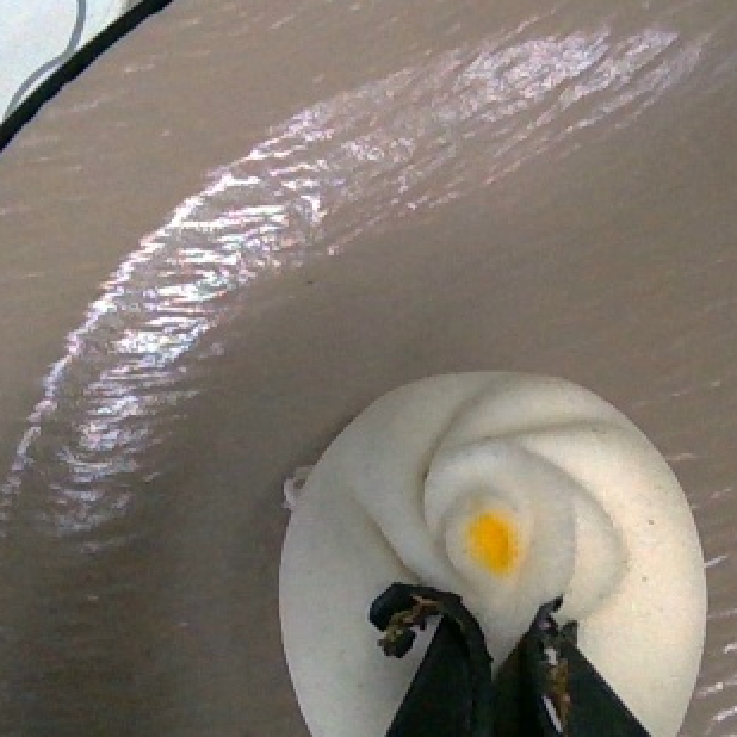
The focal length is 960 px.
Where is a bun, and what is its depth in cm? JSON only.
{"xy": [595, 509], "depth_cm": 10.5}
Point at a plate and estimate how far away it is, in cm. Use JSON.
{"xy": [120, 580], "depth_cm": 14.9}
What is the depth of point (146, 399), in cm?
15.6
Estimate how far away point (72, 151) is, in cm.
15.4
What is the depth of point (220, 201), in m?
0.157
